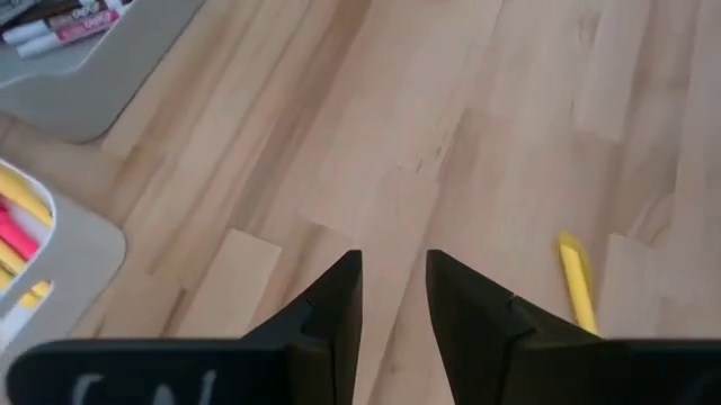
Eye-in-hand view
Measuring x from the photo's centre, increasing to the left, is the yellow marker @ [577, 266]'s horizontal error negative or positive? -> Negative.
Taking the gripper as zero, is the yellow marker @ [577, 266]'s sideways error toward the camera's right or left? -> Right.
